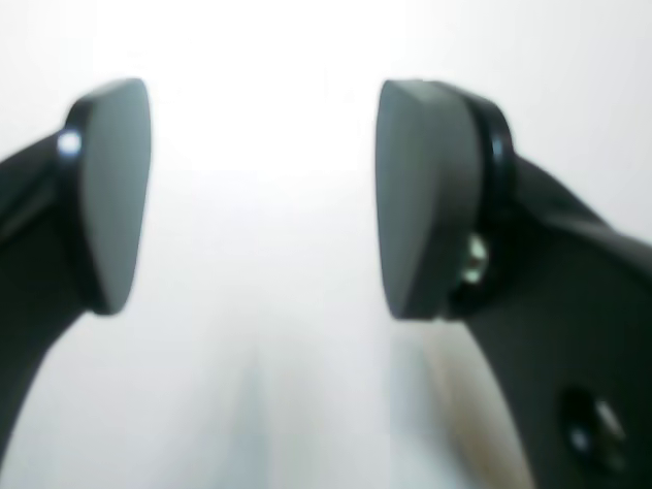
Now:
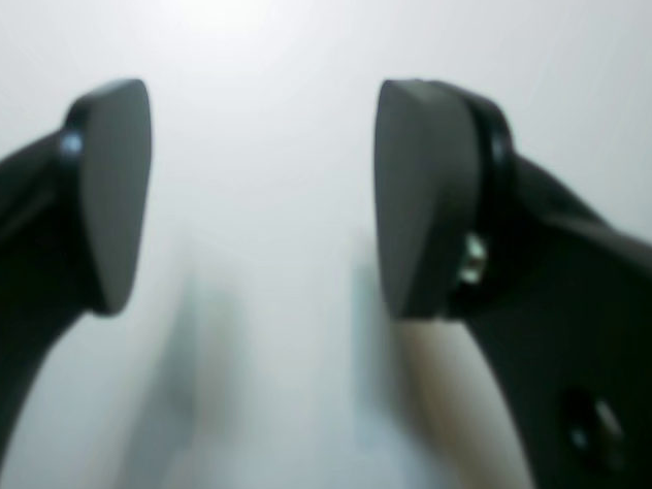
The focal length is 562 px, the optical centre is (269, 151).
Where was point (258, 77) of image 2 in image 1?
[364, 250]
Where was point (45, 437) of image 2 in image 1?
out of view
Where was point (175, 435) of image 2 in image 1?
out of view
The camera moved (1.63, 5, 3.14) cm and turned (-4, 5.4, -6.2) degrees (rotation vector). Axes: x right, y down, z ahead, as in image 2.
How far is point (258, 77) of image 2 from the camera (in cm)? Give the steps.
In image 1: (364, 250)
Lens distortion: small
With the camera's turn undone = (364, 250) rotated by (4, -5.4, 6.2) degrees = (301, 216)
Parallax in y = 216 - 77 = 139 px
Pixels from centre = 216 - 151 = 65 px
Depth = (focal length * move down - pixels from centre * move ahead) / parallax = (562 * 5 - 65 * 3.14) / 139 = (2810 - 204.1) / 139 = 2605.9 / 139 = 18.7 cm
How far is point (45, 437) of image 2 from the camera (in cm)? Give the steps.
In image 1: out of view, so can't triangulate
Depth by eye: about 17.8 cm
